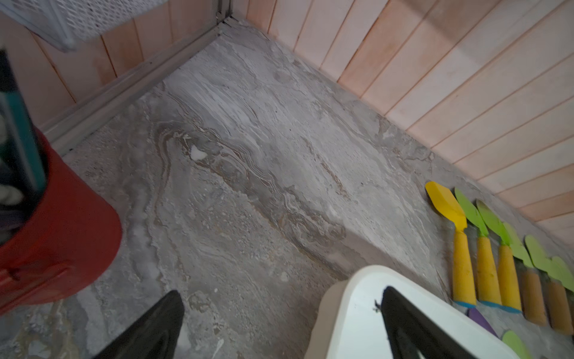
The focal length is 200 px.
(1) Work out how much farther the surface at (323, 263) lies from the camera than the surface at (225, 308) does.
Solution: 53mm
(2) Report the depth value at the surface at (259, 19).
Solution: 397mm
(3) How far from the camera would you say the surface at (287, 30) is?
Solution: 396mm
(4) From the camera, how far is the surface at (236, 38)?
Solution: 371mm
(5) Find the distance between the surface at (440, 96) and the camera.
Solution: 393mm
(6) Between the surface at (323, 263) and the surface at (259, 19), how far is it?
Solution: 435mm
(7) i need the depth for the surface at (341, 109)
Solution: 390mm
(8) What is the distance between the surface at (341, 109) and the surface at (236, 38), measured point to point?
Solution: 231mm
